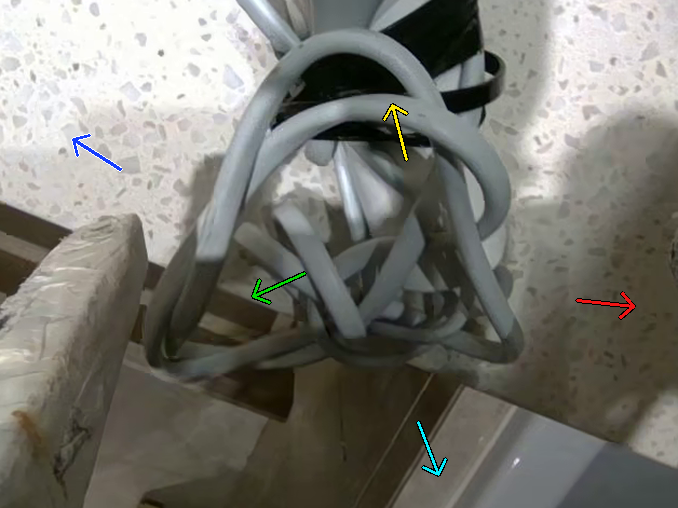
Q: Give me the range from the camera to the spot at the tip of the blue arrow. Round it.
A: About 19 cm
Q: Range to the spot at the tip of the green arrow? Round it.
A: About 21 cm
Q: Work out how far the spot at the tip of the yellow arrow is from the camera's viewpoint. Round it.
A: About 13 cm
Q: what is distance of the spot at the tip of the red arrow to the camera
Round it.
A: About 21 cm
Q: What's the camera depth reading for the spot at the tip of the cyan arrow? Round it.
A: About 51 cm
